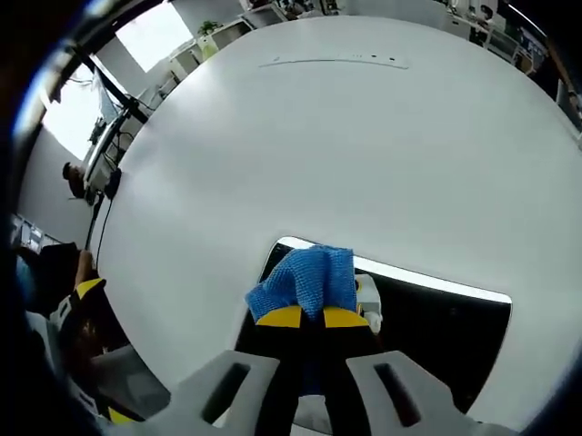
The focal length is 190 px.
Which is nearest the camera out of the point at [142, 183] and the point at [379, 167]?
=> point at [379, 167]
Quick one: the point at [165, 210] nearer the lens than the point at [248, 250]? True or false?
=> False.
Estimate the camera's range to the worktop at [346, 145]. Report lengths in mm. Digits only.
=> 180
